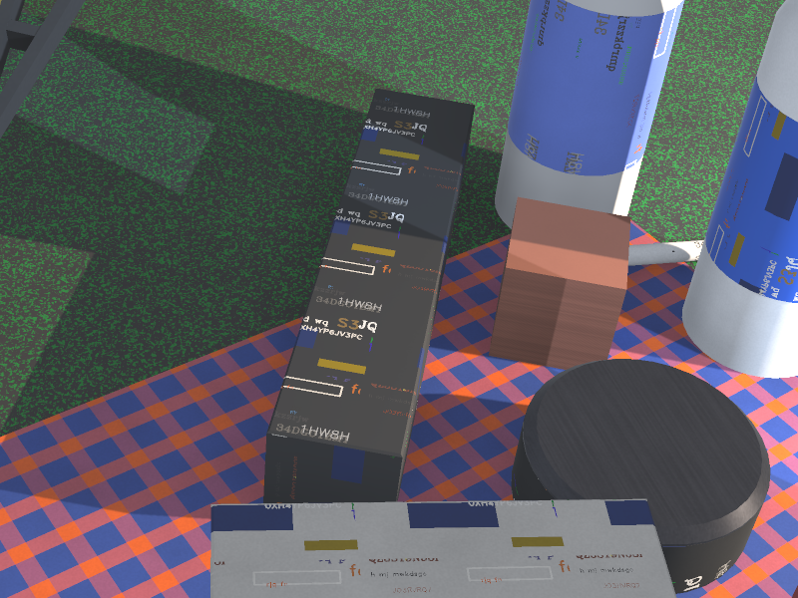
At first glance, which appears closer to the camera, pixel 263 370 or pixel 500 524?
pixel 500 524

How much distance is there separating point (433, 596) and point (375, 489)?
0.301ft

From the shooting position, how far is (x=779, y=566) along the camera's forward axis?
0.464 m

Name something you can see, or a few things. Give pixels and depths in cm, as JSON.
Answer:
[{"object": "box", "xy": [371, 310], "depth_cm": 48.6}]

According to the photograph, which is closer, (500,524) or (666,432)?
(500,524)

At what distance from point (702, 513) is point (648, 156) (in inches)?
10.15

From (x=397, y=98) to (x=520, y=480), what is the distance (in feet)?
0.679

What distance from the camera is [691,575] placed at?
1.446 ft

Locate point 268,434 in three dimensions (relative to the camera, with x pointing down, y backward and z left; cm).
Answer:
(4.4, -43.8, 4.2)

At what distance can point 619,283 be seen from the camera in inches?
19.69

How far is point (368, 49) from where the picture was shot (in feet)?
2.294

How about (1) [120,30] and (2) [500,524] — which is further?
(1) [120,30]

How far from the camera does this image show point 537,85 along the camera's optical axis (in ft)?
1.789

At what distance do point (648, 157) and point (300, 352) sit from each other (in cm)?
25.4

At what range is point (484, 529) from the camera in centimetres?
37.7

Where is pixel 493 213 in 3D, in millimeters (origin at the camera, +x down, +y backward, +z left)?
(-38, -603, -42)

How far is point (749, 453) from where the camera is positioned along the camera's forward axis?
0.455 meters

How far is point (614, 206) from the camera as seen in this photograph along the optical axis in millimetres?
578
